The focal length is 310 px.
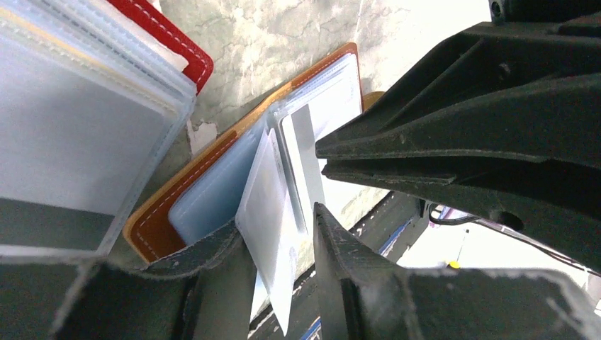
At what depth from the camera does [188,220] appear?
0.353 feet

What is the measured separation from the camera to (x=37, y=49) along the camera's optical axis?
0.225 ft

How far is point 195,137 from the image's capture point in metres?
0.126

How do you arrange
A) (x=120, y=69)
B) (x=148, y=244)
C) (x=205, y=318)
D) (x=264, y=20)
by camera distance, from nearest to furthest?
1. (x=205, y=318)
2. (x=120, y=69)
3. (x=148, y=244)
4. (x=264, y=20)

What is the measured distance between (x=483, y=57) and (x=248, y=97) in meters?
0.095

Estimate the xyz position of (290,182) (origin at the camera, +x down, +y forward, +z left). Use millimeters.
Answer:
(6, 162, 5)

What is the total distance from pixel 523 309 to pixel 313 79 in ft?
0.476

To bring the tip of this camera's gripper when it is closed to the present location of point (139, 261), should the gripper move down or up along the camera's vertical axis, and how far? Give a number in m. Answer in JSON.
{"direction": "down", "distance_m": 0.019}

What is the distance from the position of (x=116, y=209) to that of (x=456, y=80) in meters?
0.122

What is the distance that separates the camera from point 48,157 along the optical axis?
7.7 cm

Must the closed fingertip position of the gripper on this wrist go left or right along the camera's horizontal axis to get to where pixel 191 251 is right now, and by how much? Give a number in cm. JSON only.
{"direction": "left", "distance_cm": 2.4}

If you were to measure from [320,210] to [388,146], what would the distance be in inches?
1.51

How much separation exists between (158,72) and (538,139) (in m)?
0.106

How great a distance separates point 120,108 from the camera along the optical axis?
0.278 feet

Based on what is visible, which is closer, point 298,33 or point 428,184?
point 428,184

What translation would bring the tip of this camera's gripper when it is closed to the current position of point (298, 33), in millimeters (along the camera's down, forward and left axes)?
(-86, 2, -5)

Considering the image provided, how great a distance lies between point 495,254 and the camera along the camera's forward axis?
0.911 meters

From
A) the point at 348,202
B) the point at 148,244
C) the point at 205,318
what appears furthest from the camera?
the point at 348,202

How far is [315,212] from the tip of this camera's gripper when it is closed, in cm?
2.6

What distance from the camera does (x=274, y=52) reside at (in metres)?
0.144

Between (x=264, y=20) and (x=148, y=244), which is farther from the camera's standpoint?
(x=264, y=20)

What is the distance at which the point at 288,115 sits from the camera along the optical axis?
0.146 m

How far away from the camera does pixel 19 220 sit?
0.078 metres

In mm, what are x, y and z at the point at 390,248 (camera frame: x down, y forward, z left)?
(87, 347, -104)

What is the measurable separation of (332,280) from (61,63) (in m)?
0.082

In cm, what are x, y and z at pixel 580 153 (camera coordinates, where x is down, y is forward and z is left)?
(-0.4, 6.8, -6.3)

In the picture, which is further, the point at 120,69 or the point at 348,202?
the point at 348,202
